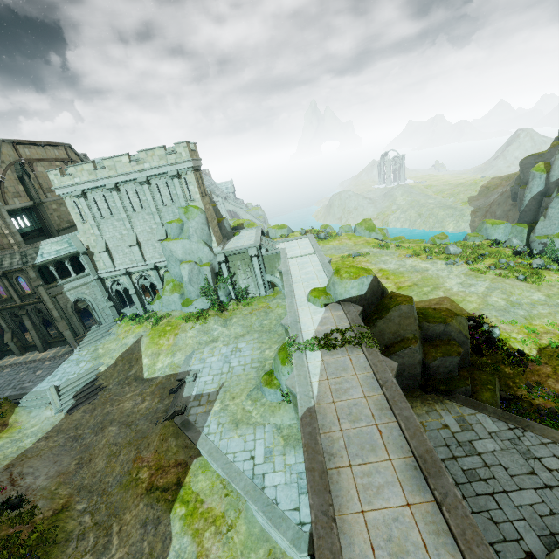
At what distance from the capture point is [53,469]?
18.0m

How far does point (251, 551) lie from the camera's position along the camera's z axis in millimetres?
12250

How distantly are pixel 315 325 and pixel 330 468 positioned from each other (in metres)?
8.34

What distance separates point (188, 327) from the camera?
27.2 meters

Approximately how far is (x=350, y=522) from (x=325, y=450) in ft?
7.15

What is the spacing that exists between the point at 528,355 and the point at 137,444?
26450 millimetres

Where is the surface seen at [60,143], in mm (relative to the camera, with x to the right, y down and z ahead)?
(-27178, -16871, 34719)

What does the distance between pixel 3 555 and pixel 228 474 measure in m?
11.0

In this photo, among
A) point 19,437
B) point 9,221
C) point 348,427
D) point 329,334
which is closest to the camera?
point 348,427

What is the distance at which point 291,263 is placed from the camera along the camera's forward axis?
27.0m

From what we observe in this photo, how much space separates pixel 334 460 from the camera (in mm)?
9391

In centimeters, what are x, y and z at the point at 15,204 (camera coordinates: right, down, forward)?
(-2567, -726, 2716)

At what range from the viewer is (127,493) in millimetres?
15859

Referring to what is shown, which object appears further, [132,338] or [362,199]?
[362,199]

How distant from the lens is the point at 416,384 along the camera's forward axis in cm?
1698

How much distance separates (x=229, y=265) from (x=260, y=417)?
57.2ft

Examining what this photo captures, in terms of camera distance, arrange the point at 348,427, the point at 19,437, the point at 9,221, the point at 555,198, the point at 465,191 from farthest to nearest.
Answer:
the point at 465,191 > the point at 555,198 > the point at 9,221 > the point at 19,437 > the point at 348,427

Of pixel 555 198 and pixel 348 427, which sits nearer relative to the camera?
pixel 348 427

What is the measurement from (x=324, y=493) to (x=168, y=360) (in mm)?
19821

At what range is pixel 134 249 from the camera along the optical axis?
29.6 m

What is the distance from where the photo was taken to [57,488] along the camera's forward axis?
1681 cm

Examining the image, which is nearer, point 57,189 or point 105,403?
point 105,403

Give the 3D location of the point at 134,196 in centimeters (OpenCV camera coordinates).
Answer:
(-1456, -840, 2816)
